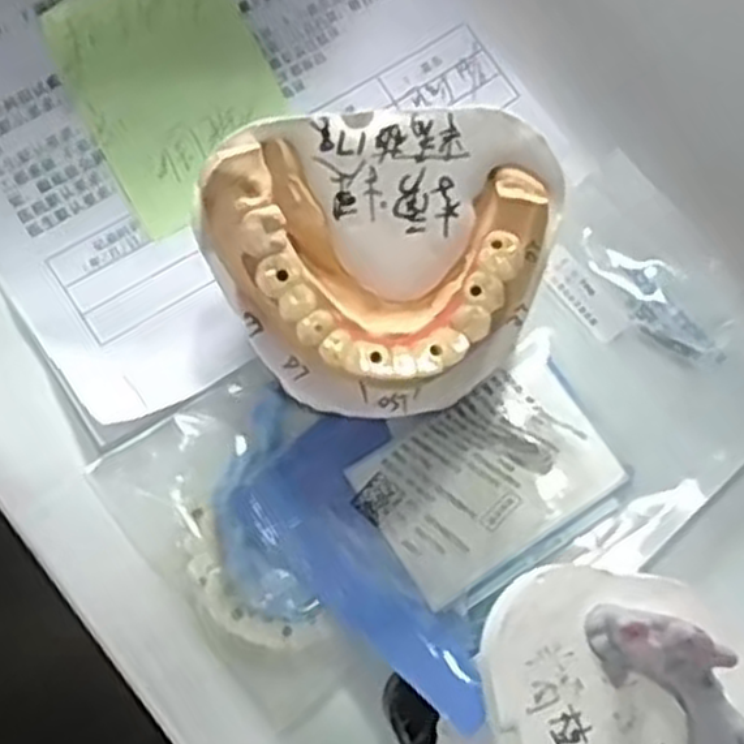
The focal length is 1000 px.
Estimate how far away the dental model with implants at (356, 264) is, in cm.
22.4
